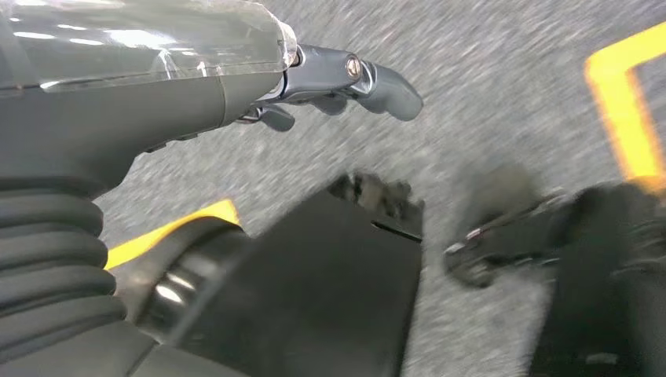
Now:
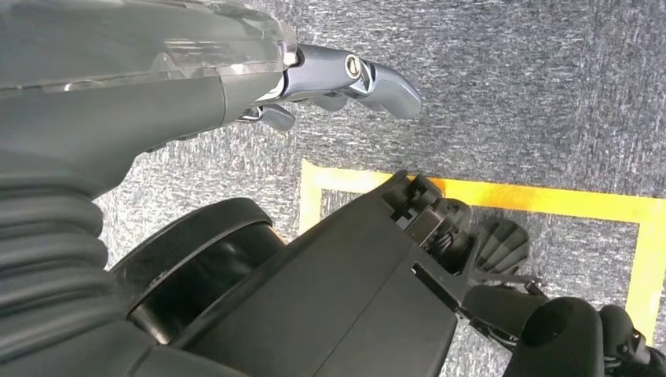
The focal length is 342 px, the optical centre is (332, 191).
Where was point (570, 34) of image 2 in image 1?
out of view
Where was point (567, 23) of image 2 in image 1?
out of view
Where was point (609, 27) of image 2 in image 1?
out of view
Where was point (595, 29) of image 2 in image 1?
out of view
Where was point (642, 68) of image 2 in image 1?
out of view
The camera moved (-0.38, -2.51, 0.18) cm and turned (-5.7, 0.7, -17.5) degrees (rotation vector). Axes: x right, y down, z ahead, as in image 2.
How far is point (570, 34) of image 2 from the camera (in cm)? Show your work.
In image 1: out of view, so can't triangulate
Depth by eye ≈ 23.5 cm
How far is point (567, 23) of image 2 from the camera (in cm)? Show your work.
In image 1: out of view, so can't triangulate
Depth by eye ≈ 23.5 cm
